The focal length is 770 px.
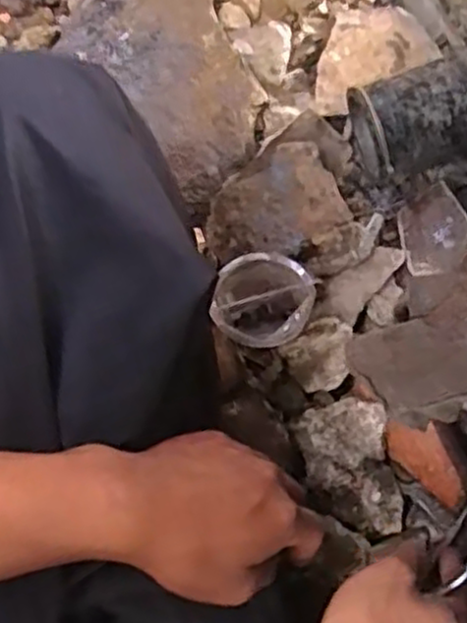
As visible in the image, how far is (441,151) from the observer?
0.592 m

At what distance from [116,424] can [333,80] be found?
0.393m

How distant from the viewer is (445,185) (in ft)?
2.121

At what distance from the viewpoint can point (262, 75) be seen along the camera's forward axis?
2.183 ft

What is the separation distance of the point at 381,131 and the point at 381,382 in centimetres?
30.0

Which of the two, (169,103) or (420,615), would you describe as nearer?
(420,615)

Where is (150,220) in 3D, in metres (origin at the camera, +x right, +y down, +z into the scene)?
(-0.038, -0.042, 0.359)

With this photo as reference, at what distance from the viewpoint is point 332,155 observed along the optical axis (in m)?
0.631

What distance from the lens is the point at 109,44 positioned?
0.659 meters

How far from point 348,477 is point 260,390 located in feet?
0.316

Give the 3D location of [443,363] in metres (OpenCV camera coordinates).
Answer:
(0.088, 0.022, 0.316)

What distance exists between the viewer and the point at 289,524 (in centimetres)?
41.1

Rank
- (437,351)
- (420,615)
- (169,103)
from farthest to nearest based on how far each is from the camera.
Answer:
(169,103) → (420,615) → (437,351)

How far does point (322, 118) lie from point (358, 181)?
0.062 m

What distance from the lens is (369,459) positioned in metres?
0.578

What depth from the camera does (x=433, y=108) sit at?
0.580m

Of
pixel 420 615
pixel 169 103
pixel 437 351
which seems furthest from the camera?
pixel 169 103

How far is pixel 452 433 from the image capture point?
1.882 feet

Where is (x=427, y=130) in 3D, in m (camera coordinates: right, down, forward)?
(0.148, -0.138, 0.584)

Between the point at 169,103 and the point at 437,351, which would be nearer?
the point at 437,351

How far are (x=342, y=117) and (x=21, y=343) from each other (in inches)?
15.30

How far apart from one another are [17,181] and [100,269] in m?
0.054
